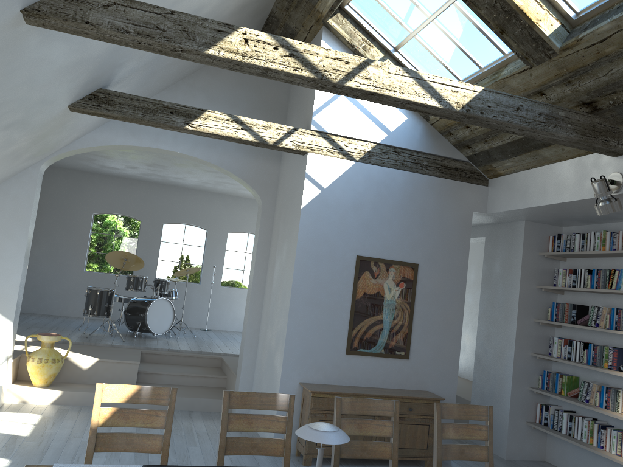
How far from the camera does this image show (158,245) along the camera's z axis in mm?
11369

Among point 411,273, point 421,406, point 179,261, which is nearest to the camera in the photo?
point 421,406

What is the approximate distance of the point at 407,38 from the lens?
5579 millimetres

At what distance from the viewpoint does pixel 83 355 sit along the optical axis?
6.92 metres

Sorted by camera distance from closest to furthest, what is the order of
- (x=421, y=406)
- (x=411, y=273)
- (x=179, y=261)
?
1. (x=421, y=406)
2. (x=411, y=273)
3. (x=179, y=261)

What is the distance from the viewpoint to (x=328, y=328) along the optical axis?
563cm

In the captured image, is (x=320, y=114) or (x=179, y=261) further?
(x=179, y=261)

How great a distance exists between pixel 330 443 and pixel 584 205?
396cm

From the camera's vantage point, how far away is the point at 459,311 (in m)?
6.09

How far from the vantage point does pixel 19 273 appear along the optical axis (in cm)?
596

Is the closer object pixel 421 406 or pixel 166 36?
pixel 166 36

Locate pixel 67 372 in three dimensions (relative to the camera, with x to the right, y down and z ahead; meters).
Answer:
(-3.02, 1.73, 6.70)

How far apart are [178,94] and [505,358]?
505 cm

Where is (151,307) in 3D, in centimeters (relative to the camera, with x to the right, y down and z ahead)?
(-266, 123, 895)

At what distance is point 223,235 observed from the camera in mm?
11783

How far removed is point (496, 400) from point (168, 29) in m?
5.46

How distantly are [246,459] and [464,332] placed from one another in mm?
5132

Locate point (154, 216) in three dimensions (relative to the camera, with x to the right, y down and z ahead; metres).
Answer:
(-3.32, -0.37, 11.37)

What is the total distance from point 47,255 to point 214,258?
10.8 feet

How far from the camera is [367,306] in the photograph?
576 cm

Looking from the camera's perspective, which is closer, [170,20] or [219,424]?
[170,20]

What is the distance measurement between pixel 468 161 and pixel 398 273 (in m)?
1.58

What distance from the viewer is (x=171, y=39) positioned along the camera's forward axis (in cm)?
338
